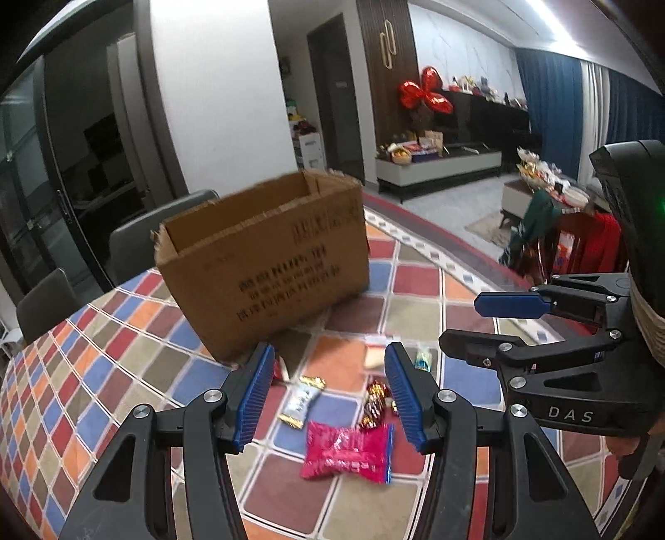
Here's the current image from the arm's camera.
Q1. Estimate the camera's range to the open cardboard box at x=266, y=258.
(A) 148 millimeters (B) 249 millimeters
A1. B

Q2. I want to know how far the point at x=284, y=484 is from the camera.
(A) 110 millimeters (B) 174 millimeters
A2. B

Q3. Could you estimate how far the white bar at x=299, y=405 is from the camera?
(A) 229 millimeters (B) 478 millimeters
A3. A

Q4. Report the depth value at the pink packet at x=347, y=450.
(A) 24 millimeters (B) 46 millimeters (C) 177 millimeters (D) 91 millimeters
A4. C

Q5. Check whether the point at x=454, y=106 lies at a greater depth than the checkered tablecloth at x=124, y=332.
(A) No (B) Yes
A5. B

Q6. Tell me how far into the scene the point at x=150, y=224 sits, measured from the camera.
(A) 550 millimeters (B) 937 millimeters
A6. A

